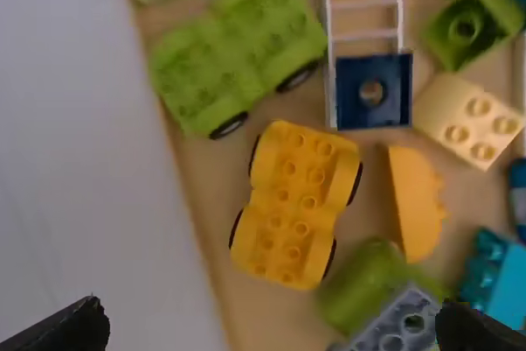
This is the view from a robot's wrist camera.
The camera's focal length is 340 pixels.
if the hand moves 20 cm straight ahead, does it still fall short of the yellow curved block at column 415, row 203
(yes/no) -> No
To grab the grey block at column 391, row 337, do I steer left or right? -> Easy: right.
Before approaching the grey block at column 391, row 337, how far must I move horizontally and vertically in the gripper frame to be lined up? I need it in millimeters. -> In the gripper's frame, pointing the fingers straight at the grey block at column 391, row 337 calls for a shift of 67 mm to the right and 79 mm down.
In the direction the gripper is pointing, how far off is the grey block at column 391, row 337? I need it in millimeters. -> It's 62 mm.
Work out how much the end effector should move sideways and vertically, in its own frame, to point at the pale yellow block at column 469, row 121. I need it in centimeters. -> Go 10.8 cm to the right and 2.7 cm up.
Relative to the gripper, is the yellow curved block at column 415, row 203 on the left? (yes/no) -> No
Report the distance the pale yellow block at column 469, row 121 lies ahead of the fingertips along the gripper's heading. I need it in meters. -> Estimated 0.111 m.
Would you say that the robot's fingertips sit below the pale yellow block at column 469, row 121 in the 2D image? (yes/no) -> Yes.
